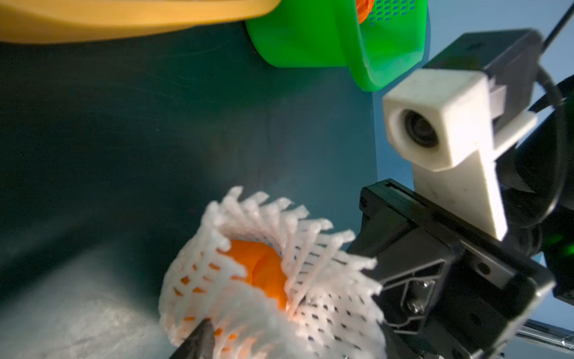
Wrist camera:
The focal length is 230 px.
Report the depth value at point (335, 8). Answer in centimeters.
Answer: Around 11.6 cm.
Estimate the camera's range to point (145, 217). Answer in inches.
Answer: Around 5.1 in.
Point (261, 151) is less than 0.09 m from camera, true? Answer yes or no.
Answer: No.
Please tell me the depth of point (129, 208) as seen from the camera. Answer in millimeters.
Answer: Around 124 mm.
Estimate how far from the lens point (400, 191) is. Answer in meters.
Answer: Around 0.158 m.
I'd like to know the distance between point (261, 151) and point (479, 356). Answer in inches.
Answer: Around 7.5 in.
